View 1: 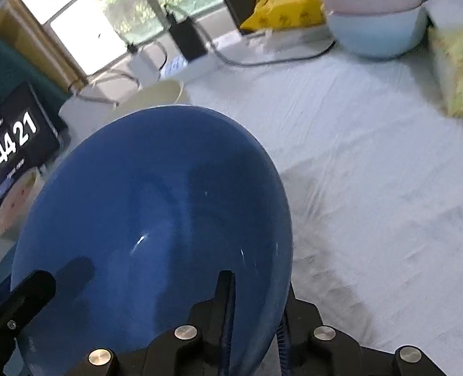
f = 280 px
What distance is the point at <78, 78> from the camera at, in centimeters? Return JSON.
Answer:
{"result_cm": 47.5}
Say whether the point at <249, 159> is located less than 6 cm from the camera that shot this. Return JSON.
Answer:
{"result": false}
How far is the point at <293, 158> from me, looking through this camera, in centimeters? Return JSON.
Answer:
{"result_cm": 22.9}
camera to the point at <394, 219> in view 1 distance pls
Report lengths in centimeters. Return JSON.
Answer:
{"result_cm": 15.7}
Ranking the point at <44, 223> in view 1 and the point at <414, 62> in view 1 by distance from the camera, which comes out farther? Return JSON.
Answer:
{"result": "point at <414, 62> in view 1"}
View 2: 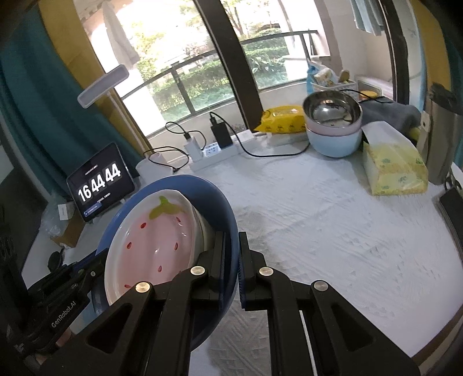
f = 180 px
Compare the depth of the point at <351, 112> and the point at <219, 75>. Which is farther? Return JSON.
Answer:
{"result": "point at <219, 75>"}
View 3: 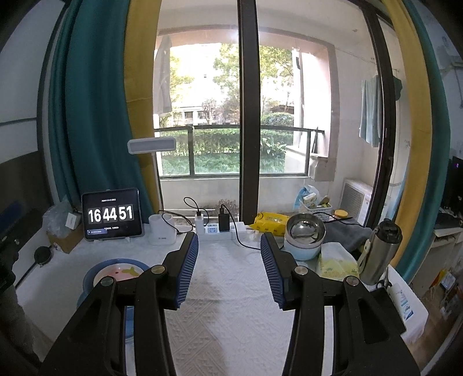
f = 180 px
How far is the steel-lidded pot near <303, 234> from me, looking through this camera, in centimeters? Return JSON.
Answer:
{"result_cm": 46.8}
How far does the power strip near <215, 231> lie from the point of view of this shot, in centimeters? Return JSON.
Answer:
{"result_cm": 60.0}
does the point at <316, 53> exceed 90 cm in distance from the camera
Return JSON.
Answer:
{"result": true}
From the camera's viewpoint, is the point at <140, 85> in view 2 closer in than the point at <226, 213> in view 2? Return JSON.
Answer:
{"result": false}
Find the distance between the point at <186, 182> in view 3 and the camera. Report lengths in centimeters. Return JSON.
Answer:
{"result_cm": 208.2}
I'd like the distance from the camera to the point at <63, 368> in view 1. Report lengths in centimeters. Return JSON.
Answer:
{"result_cm": 11.3}
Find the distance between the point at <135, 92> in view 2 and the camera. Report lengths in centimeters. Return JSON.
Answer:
{"result_cm": 158.9}
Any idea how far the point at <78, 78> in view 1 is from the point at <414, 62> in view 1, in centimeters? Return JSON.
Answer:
{"result_cm": 55.9}
